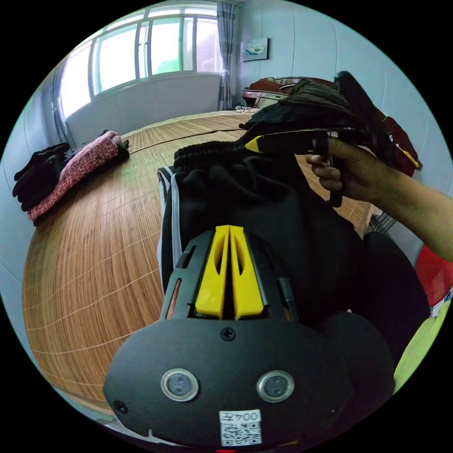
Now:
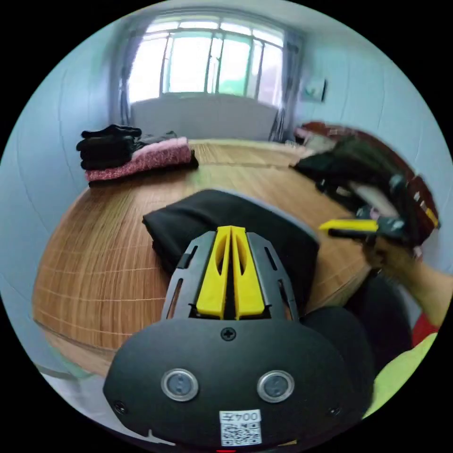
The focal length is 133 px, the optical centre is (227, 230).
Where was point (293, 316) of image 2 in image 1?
on the gripper
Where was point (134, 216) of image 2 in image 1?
[66, 245]
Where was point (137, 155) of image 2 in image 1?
[63, 172]
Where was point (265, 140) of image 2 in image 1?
[214, 110]
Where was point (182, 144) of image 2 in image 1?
[103, 139]
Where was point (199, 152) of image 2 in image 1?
[135, 140]
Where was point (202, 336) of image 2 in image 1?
on the gripper
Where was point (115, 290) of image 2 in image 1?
[69, 338]
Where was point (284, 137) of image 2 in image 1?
[234, 101]
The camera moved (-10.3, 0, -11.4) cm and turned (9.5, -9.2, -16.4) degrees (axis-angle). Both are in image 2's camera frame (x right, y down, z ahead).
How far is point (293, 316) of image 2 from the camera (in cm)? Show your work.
Same point in image 1: it moves with the camera, so can't triangulate
Depth by eye ≈ 5.7 cm
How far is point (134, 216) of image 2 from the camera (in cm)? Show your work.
Same point in image 1: (66, 245)
Lens distortion: too large to triangulate
Depth by eye ≈ 37.6 cm
